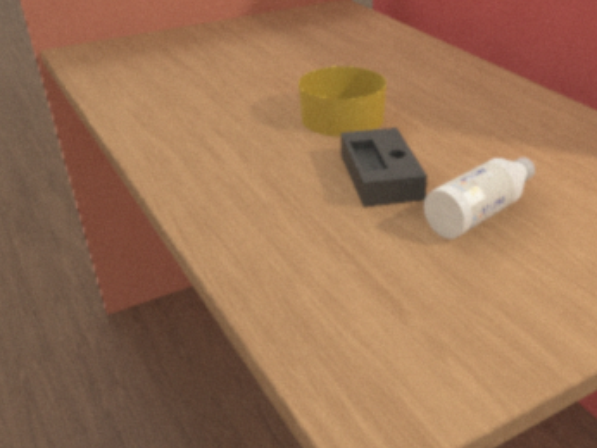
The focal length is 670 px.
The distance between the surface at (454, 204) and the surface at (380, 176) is 121 mm.
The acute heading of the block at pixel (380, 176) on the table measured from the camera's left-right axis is 81 deg.
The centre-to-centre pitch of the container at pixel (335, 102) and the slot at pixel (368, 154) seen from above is 199 mm.
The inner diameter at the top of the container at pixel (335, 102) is 134 mm.
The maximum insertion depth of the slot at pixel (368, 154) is 13 mm.
